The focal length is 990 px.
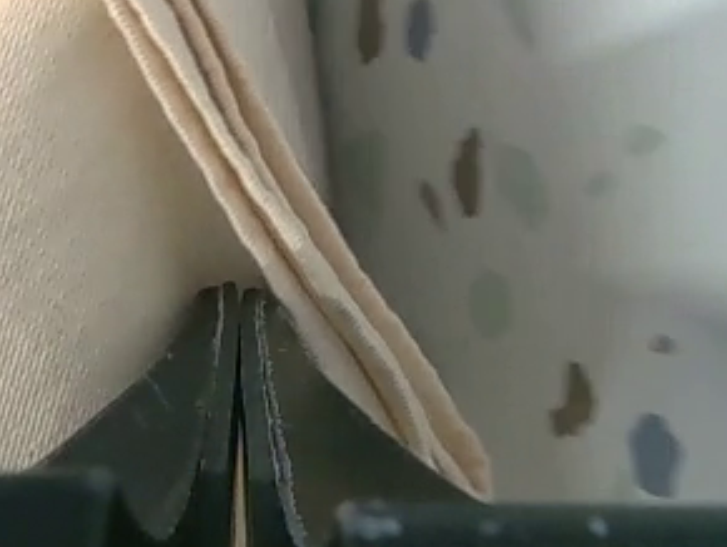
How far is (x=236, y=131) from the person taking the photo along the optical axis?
4.67 inches

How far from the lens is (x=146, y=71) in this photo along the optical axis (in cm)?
11.6

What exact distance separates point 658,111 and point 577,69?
2.0 cm

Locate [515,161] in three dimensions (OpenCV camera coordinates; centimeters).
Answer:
(2.8, -2.2, 19.2)

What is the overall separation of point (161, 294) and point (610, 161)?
0.259 ft

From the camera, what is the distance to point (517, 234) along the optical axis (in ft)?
0.643

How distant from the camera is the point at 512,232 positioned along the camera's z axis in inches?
7.79

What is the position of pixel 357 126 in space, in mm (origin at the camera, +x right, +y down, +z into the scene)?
(-2, -38, 256)

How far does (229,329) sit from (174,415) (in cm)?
3.0

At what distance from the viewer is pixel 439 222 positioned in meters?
0.224

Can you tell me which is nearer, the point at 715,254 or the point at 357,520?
the point at 357,520

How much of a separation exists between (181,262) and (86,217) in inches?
0.64

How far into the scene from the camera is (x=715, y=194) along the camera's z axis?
0.145 m

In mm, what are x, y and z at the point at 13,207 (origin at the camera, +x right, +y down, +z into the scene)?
(-42, -8, 114)

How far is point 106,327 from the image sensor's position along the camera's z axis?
121 millimetres

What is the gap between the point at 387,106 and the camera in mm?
237

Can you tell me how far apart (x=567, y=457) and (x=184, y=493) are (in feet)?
0.439

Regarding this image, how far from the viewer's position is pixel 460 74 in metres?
0.202
